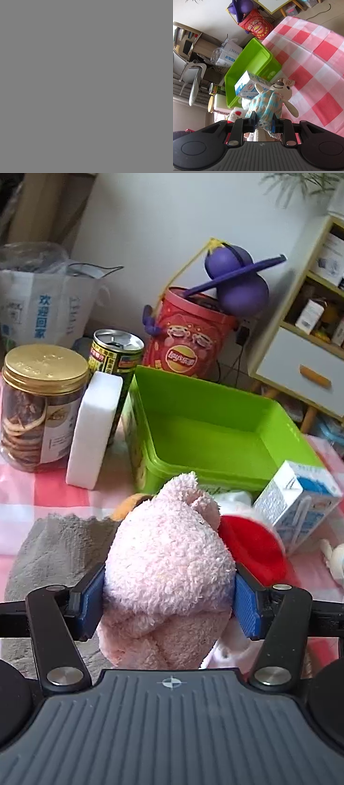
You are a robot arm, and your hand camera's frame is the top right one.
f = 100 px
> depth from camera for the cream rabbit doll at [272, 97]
Around 125 mm.
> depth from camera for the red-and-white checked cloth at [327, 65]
Around 198 mm.
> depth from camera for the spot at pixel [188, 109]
Around 1443 mm.
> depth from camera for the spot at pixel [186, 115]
Around 1366 mm.
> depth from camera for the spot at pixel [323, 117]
Around 171 mm.
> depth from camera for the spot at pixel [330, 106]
Around 166 mm.
